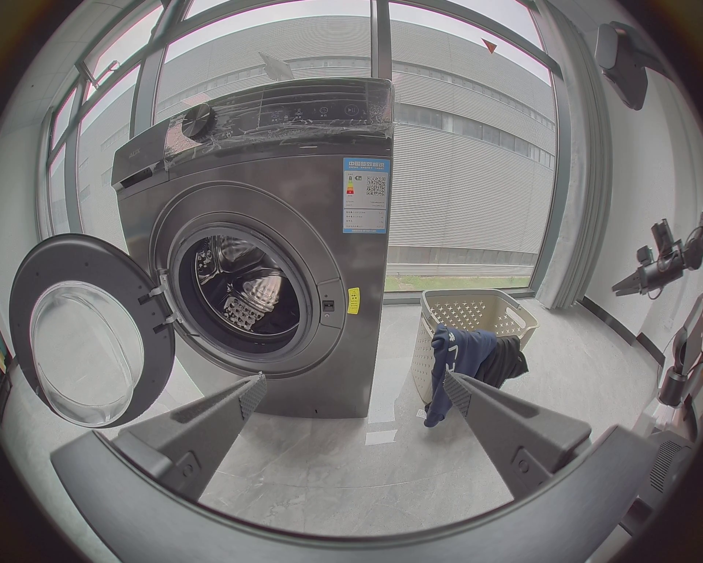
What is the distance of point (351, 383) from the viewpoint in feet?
1.485

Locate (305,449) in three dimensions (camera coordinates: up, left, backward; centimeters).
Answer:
(-51.6, 14.1, -45.2)

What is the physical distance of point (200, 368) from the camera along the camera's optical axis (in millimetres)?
444

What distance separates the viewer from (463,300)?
0.666 metres

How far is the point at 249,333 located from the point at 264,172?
0.411 m

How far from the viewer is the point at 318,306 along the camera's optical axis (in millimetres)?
353

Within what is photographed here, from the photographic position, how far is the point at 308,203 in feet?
0.867

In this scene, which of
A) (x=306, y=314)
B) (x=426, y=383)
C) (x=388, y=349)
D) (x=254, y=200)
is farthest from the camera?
(x=388, y=349)

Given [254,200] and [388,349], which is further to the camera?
[388,349]

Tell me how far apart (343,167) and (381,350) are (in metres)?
0.792

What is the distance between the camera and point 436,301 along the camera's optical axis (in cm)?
65.9

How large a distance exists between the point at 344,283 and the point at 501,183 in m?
1.349

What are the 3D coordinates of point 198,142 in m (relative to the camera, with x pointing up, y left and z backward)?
(0.213, 0.236, -0.201)

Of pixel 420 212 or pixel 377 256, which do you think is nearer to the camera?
pixel 377 256

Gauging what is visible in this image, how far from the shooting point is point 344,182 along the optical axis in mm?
252

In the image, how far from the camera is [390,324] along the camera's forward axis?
3.369 ft

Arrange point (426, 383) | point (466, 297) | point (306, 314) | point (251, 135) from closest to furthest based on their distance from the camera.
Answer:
1. point (251, 135)
2. point (306, 314)
3. point (426, 383)
4. point (466, 297)

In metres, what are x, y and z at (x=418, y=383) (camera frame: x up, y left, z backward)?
(-0.386, -0.255, -0.644)

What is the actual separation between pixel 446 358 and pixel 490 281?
4.046 feet

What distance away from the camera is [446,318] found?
2.287ft

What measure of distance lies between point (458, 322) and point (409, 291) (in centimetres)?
56.5

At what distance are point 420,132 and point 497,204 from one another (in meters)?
0.689

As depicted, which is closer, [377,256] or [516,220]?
[377,256]
